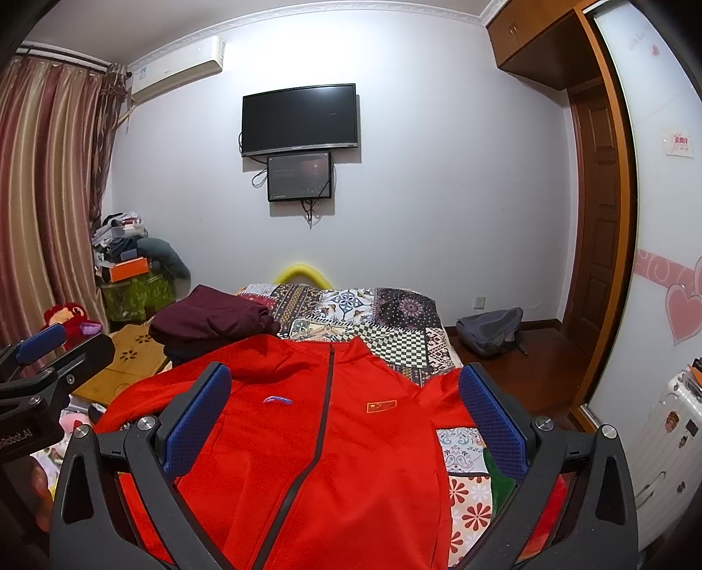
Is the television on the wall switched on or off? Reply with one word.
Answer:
Off
Which lies at the greater depth: the spot at column 520, row 233 or the spot at column 442, row 496?
Answer:
The spot at column 520, row 233.
For this image, is the grey backpack located at column 492, row 329 less than 2.7 meters away from the camera? Answer yes or no.
Answer:
Yes.
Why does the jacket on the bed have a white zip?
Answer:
The zip on the jacket is actually black, not white.
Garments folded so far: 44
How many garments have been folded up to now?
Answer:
44 garments
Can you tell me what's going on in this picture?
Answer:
A red zip-up jacket is spread out on a bed with a patterned cover in a bedroom, with gripper jaws with blue pads in the foreground.
